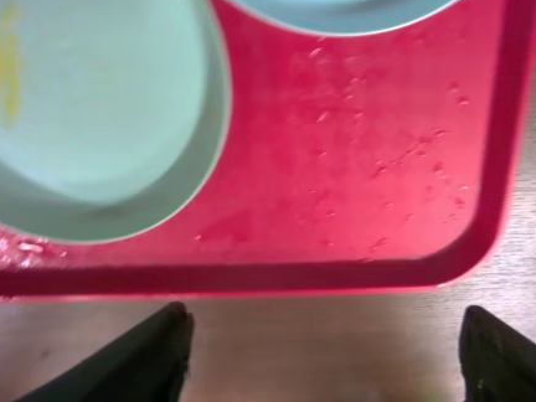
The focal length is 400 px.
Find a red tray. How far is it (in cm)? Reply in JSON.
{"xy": [352, 201], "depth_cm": 25.1}
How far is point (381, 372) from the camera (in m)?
0.307
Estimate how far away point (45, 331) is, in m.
0.289
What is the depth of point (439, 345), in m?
0.297
